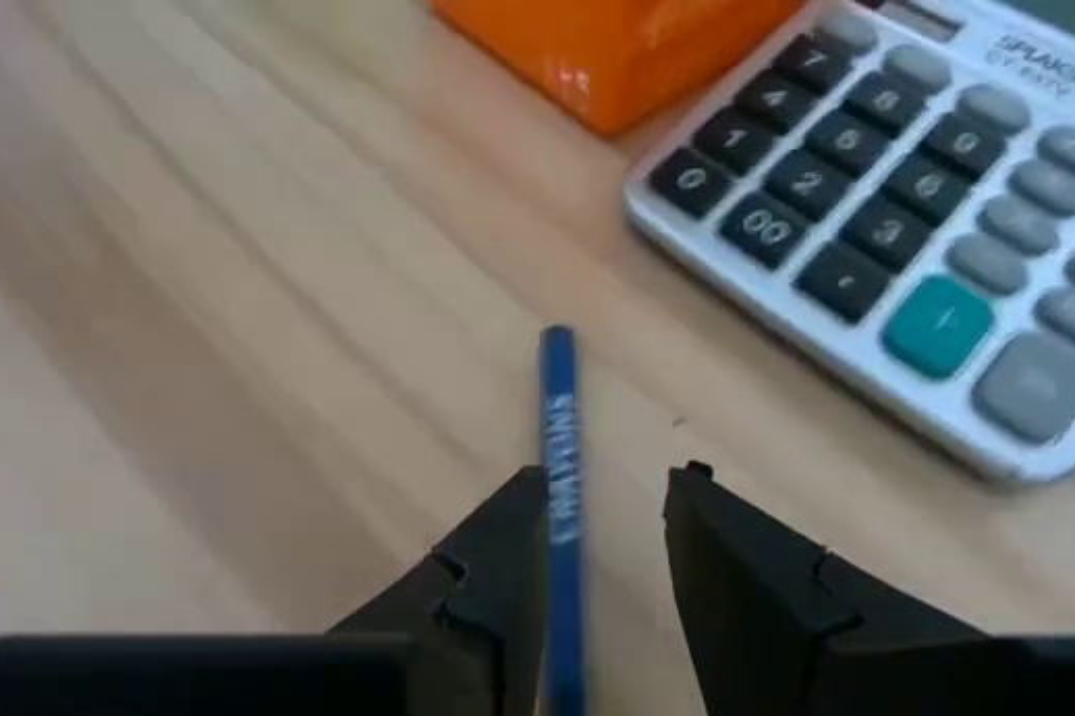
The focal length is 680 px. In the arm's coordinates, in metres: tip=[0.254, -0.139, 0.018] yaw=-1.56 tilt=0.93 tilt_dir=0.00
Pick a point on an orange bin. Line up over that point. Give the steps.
Orange bin: at (613, 54)
Where the gripper would land: (601, 548)
Offset right in the image ≈ 0.004 m
Offset up in the image ≈ 0.111 m
Image right, in the arm's axes = (cos(yaw), sin(yaw)) = (cos(-1.56), sin(-1.56)) = (0.011, -1.000)
Image up, in the arm's axes = (-sin(yaw), cos(yaw)) = (1.000, 0.011)
Move = offset right × image right + offset up × image up = 0.004 × (0.011, -1.000) + 0.111 × (1.000, 0.011) = (0.111, -0.003) m
Goal = tip + move = (0.254, -0.139) + (0.111, -0.003) = (0.365, -0.142) m
Distance to move = √(0.111² + (-0.003)²) = 0.111 m
Lined up to begin with (within 0.02 m)? 0.111 ≥ 0.02, so no
